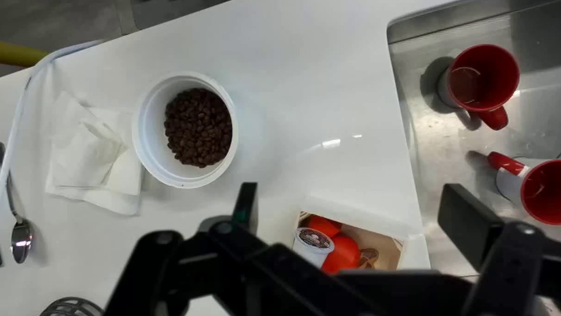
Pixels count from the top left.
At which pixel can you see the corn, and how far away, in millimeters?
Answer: I can't find the corn in this picture.
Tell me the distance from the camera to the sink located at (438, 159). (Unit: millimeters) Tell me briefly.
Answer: About 575 mm.
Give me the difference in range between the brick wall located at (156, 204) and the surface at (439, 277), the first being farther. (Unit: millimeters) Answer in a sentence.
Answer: I can't find the brick wall in this picture.
